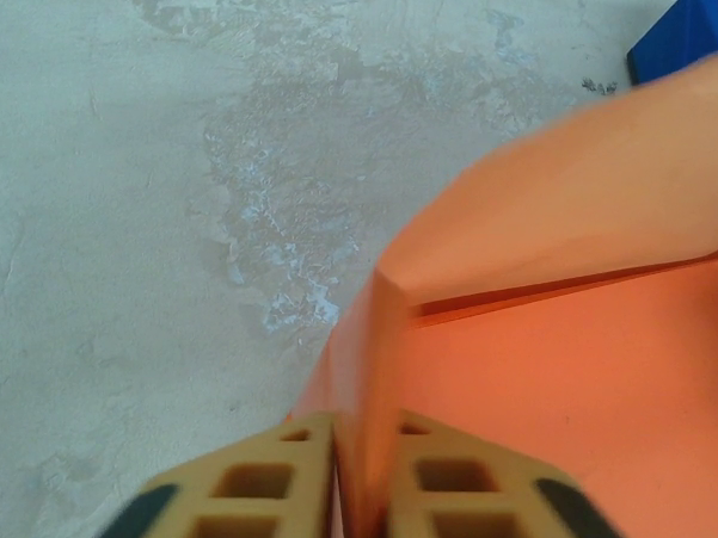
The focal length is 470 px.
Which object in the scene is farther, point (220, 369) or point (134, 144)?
point (134, 144)

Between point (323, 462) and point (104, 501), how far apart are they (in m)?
0.196

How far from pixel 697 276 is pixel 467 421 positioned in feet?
0.279

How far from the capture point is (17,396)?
0.220 m

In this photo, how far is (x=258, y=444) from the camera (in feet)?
0.250

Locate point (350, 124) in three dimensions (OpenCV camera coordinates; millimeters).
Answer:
(-6, -96, 309)

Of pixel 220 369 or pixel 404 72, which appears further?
pixel 404 72

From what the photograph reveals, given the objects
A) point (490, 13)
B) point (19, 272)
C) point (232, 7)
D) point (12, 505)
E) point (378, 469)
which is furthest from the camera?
point (490, 13)

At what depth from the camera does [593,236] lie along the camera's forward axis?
105mm

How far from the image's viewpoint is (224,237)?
26.6 cm

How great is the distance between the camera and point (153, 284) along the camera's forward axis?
25.0 cm

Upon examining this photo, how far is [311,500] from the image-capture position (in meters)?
0.061

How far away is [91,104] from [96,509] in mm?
229

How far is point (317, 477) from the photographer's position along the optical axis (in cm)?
6.6

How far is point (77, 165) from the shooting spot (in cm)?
26.6

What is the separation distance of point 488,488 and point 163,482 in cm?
4.7

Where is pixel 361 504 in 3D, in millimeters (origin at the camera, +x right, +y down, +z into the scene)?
(0, 33, 65)

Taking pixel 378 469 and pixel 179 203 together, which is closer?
pixel 378 469

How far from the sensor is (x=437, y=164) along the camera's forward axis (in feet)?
1.015

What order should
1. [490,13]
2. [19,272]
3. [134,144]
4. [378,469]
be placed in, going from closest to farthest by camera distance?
1. [378,469]
2. [19,272]
3. [134,144]
4. [490,13]

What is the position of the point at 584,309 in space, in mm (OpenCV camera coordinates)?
(58, 10, 121)

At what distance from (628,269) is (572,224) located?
41 mm

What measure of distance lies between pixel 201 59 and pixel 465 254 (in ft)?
0.939
